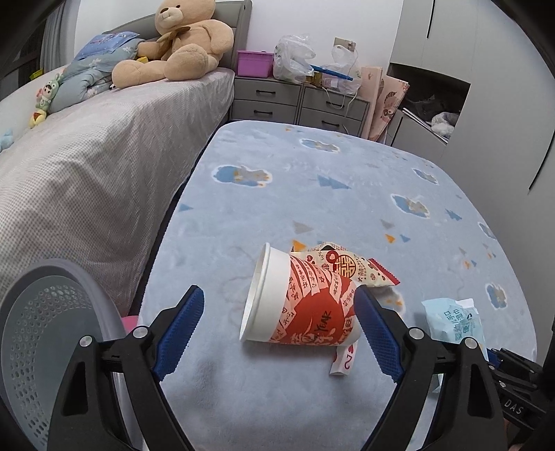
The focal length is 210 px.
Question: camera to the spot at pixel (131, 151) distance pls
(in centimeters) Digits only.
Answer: 41.2

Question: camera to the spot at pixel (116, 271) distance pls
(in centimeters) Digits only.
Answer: 42.3

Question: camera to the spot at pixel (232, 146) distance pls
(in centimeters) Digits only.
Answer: 36.5

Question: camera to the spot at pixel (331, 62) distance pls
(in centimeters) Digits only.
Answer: 112.2

